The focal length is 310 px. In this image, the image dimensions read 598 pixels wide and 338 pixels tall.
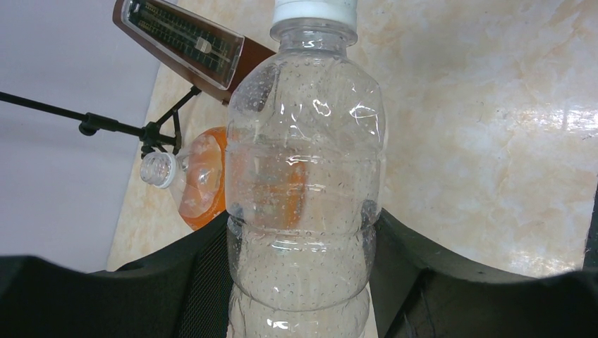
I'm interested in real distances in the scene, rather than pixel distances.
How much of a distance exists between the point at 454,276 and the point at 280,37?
0.292 feet

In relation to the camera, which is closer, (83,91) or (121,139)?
(83,91)

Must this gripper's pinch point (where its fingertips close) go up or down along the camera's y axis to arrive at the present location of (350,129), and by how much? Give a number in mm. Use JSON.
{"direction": "up", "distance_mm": 32}

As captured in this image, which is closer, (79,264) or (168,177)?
(168,177)

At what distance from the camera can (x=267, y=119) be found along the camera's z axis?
0.308 ft

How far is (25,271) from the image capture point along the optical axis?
0.034 m

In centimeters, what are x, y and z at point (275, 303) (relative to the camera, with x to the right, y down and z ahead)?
(-0.9, 4.2, 9.5)

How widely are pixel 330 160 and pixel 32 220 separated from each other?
0.639 m

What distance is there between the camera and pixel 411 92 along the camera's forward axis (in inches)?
13.43

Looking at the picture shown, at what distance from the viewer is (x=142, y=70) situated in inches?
24.45

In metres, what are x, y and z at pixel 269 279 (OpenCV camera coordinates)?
(-0.011, 0.034, 0.095)

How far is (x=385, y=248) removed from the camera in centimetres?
11.1

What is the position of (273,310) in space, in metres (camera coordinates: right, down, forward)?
(-0.010, 0.045, 0.096)

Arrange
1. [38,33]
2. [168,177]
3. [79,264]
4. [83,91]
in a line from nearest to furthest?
1. [168,177]
2. [38,33]
3. [83,91]
4. [79,264]

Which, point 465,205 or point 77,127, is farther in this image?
point 77,127

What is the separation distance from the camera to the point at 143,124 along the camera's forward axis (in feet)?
2.090

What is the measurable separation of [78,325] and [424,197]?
31.4 centimetres

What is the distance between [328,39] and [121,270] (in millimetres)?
90

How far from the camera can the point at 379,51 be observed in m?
0.371

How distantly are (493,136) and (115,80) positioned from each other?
637 millimetres

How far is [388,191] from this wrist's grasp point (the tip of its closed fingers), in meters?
0.208

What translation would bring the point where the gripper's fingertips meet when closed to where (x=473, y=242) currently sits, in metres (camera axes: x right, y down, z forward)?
(0.159, 0.050, 0.135)

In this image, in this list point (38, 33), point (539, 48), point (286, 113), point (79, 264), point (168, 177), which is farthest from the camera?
point (79, 264)

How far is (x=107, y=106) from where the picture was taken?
1.906 feet

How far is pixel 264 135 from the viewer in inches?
3.67

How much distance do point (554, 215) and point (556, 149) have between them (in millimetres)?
57

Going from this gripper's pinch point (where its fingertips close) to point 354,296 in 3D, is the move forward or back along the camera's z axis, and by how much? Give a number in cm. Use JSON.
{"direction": "back", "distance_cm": 4.7}
